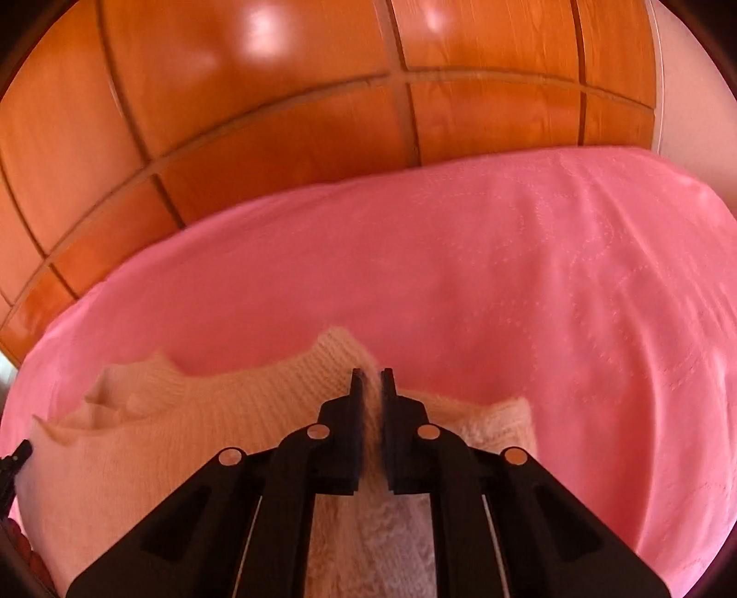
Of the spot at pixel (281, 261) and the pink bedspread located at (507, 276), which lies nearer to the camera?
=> the pink bedspread located at (507, 276)
